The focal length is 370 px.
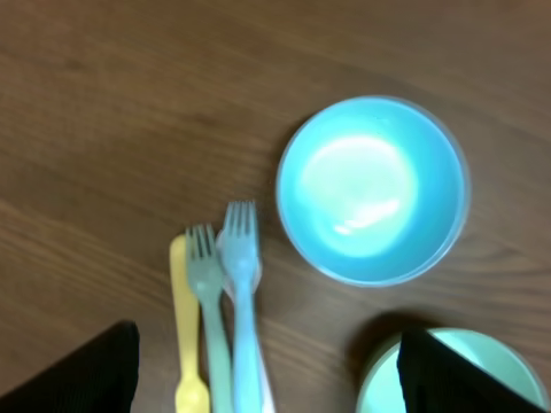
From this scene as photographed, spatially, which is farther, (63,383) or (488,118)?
(488,118)

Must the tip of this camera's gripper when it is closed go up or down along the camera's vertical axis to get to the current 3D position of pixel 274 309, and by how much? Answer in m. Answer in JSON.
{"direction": "down", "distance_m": 0.044}

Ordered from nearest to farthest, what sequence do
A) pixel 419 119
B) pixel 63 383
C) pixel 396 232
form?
pixel 63 383 → pixel 419 119 → pixel 396 232

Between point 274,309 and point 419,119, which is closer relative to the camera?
point 419,119

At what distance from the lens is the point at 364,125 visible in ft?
0.874

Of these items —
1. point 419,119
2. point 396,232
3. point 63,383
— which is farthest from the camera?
point 396,232

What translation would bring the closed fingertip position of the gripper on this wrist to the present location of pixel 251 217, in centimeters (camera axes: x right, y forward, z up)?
(-1.5, 16.8, 2.6)

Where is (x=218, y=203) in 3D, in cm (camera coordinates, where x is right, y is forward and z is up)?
(-4.3, 28.4, 0.2)

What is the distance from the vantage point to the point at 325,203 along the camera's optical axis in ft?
0.924

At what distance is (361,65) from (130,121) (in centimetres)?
18.3

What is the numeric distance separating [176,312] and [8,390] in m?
0.145

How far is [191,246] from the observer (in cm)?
27.3

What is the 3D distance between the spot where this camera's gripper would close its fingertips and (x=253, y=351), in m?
0.183

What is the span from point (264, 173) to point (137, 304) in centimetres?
13.9

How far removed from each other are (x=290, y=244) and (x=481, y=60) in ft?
0.675

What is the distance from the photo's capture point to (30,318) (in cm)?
28.1

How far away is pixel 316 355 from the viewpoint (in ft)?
0.926

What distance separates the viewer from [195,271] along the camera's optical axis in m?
0.267

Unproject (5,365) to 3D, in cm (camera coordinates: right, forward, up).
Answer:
(-20.7, 28.0, -12.2)

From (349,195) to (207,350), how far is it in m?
0.159

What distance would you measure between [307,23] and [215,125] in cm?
10.7

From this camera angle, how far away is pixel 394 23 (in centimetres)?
28.9

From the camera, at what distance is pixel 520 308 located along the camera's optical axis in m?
0.284

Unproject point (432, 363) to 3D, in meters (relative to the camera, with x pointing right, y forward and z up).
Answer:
(0.032, 0.076, -0.032)

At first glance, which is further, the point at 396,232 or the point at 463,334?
the point at 396,232

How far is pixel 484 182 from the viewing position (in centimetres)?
28.6

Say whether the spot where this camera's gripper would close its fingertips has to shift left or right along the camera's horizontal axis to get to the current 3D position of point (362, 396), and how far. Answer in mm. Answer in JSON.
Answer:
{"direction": "right", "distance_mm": 60}
